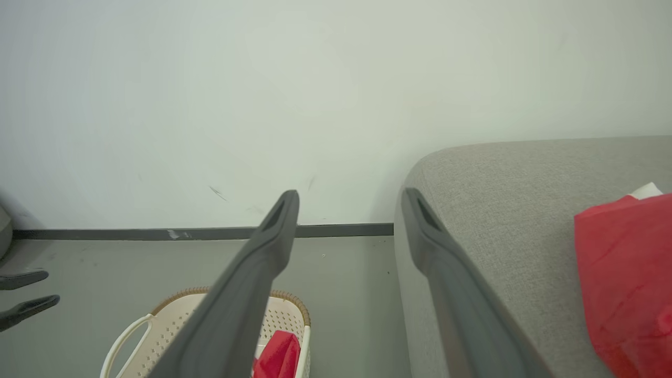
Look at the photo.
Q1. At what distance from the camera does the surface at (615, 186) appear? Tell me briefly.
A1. Depth: 0.278 metres.

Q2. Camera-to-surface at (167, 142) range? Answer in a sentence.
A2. Its depth is about 0.615 metres.

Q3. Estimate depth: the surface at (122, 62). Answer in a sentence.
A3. It's 0.509 metres away.

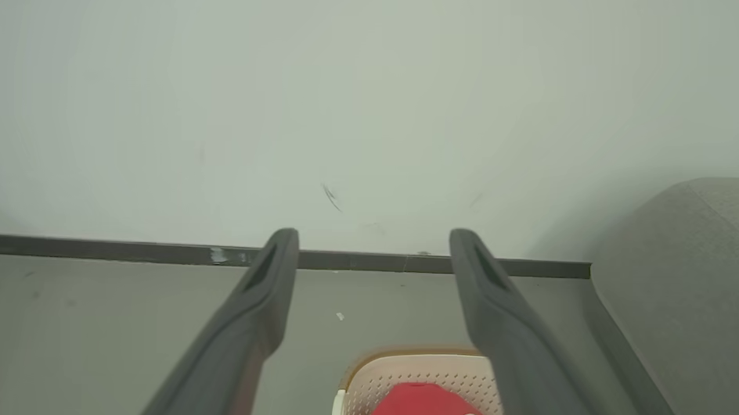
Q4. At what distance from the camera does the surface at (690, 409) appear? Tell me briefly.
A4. Depth: 0.461 metres.

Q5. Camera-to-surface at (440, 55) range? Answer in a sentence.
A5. Its depth is about 0.515 metres.

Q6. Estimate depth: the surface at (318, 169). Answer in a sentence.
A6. It's 0.624 metres away.

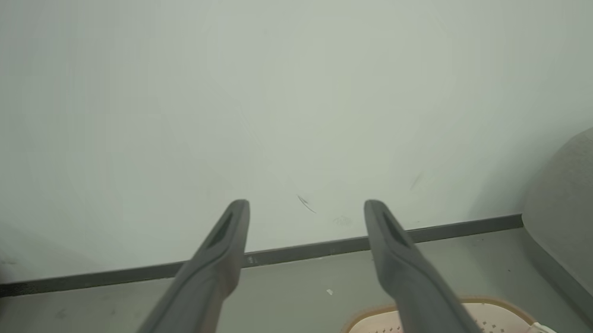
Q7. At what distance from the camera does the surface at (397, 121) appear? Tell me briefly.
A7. Depth: 0.577 metres.

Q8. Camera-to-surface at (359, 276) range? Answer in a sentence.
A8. Its depth is about 0.670 metres.

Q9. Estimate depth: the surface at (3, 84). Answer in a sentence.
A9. It's 0.510 metres away.

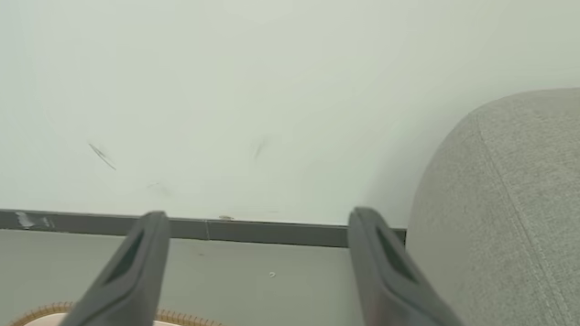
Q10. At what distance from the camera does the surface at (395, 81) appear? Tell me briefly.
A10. Depth: 0.583 metres.

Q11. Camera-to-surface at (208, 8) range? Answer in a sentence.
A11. Its depth is about 0.552 metres.

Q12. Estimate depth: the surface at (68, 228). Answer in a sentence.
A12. It's 0.796 metres away.

